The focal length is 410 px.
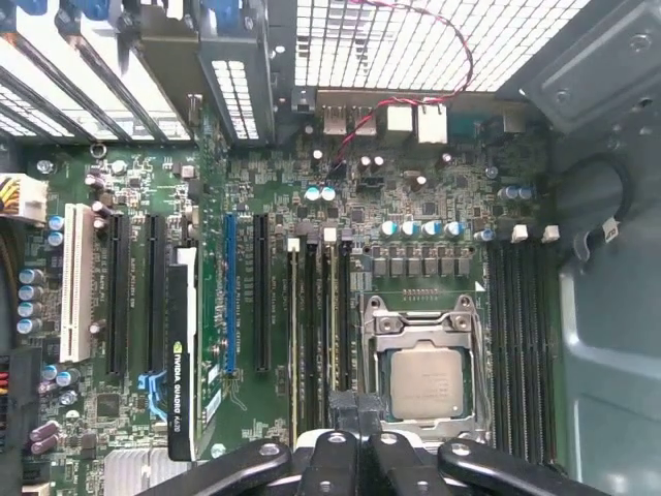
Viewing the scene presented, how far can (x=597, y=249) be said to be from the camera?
23.2 cm

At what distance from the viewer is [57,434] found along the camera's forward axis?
22.6cm

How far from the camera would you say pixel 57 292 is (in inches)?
9.04

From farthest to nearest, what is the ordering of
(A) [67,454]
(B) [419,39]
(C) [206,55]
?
(A) [67,454] → (B) [419,39] → (C) [206,55]

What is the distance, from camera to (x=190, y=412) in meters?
0.168

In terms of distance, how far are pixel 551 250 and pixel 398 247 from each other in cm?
10.0

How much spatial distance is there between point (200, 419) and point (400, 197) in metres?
0.166

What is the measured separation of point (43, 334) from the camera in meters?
0.225

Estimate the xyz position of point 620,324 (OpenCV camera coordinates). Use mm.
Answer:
(156, 38, 217)

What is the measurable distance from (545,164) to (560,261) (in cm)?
6.4

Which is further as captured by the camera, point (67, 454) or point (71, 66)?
point (67, 454)

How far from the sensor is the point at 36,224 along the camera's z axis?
0.749 feet

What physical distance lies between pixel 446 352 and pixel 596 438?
9.6 cm

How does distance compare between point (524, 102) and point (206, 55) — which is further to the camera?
point (524, 102)

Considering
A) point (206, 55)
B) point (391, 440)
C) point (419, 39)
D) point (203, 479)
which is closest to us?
point (203, 479)

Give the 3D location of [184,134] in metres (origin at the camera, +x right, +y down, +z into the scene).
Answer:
(-0.083, -0.068, 0.233)

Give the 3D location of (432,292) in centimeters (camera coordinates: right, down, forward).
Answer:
(6.3, 2.4, 25.1)

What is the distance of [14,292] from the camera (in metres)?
0.223

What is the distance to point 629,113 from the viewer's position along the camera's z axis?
18.9cm

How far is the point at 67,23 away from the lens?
0.136 meters

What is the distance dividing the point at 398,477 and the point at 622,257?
0.193m

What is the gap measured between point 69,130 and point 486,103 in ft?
0.763
